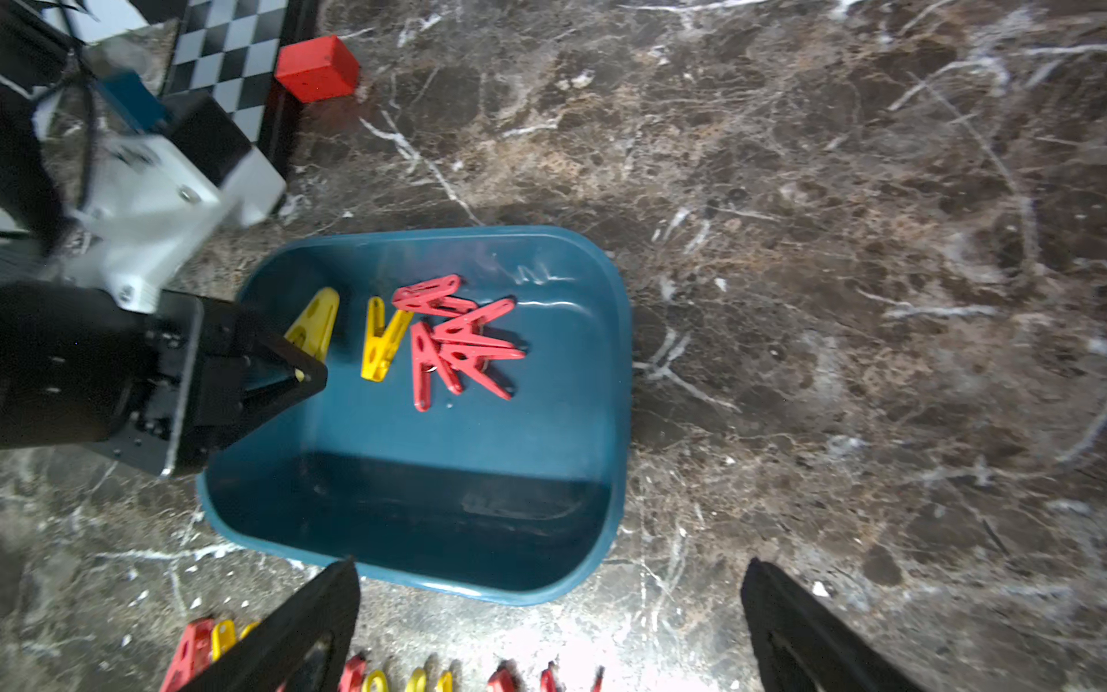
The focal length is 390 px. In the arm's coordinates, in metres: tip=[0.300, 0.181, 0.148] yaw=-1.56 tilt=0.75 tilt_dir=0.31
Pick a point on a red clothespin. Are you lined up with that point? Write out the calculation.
Red clothespin: pixel (424, 349)
Spot straight below the gripper: (595, 529)
Offset right in the picture ≈ -0.122 m
Offset up in the picture ≈ 0.094 m
Picture right, in the arm's axes = (cos(yaw), sin(yaw)) = (cos(-1.56), sin(-1.56)) = (0.011, -1.000)
Picture up, in the arm's axes = (-sin(yaw), cos(yaw)) = (1.000, 0.011)
Move = offset right · picture right + offset up · picture up = -0.122 · (0.011, -1.000) + 0.094 · (1.000, 0.011) = (0.093, 0.123) m
New position = tip + move = (0.300, 0.181) + (0.093, 0.123) = (0.393, 0.304) m
Distance to move = √(0.093² + 0.123²) = 0.154 m
Lined up (within 0.02 m)? 0.154 ≥ 0.02, so no
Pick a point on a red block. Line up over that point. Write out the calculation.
Red block: pixel (317, 66)
Spot straight below the gripper: (595, 529)
Offset right in the picture ≈ -0.227 m
Offset up in the picture ≈ 0.320 m
Picture right, in the arm's axes = (cos(yaw), sin(yaw)) = (cos(-1.56), sin(-1.56)) = (0.011, -1.000)
Picture up, in the arm's axes = (-sin(yaw), cos(yaw)) = (1.000, 0.011)
Move = offset right · picture right + offset up · picture up = -0.227 · (0.011, -1.000) + 0.320 · (1.000, 0.011) = (0.318, 0.231) m
New position = tip + move = (0.300, 0.181) + (0.318, 0.231) = (0.618, 0.412) m
Distance to move = √(0.318² + 0.231²) = 0.393 m
Already lined up (within 0.02 m)? 0.393 ≥ 0.02, so no
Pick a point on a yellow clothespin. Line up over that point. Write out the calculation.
Yellow clothespin: pixel (382, 339)
Spot straight below the gripper: (595, 529)
Offset right in the picture ≈ -0.153 m
Offset up in the picture ≈ 0.102 m
Picture right, in the arm's axes = (cos(yaw), sin(yaw)) = (cos(-1.56), sin(-1.56)) = (0.011, -1.000)
Picture up, in the arm's axes = (-sin(yaw), cos(yaw)) = (1.000, 0.011)
Move = offset right · picture right + offset up · picture up = -0.153 · (0.011, -1.000) + 0.102 · (1.000, 0.011) = (0.100, 0.154) m
New position = tip + move = (0.300, 0.181) + (0.100, 0.154) = (0.400, 0.335) m
Distance to move = √(0.100² + 0.154²) = 0.184 m
Already lined up (within 0.02 m)? 0.184 ≥ 0.02, so no
